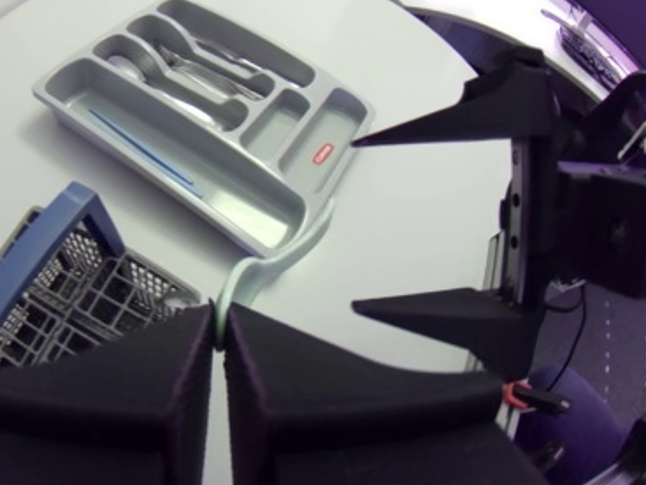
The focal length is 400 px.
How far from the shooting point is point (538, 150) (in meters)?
0.157

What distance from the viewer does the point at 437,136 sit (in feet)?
0.509

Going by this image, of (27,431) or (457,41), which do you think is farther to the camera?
(457,41)

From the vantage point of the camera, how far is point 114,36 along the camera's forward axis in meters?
0.416

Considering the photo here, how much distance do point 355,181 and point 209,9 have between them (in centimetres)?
32.7

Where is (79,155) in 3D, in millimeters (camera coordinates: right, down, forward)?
(-278, -100, 391)

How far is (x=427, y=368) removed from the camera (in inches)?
16.87

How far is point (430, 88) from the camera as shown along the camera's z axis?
66.2 cm

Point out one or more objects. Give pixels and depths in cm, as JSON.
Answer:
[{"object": "grey plastic drawer organizer", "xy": [253, 215], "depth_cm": 43.3}]

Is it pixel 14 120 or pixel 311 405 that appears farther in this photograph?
pixel 14 120

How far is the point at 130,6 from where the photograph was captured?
52.8cm

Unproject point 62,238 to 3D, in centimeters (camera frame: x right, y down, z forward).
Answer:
(-12.1, 0.0, 15.7)

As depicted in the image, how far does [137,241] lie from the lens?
376 millimetres

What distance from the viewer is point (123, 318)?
236mm

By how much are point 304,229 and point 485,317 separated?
0.888 ft

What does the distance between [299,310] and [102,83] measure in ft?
1.193

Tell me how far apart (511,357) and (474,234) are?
0.399 m

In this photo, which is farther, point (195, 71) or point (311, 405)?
point (195, 71)
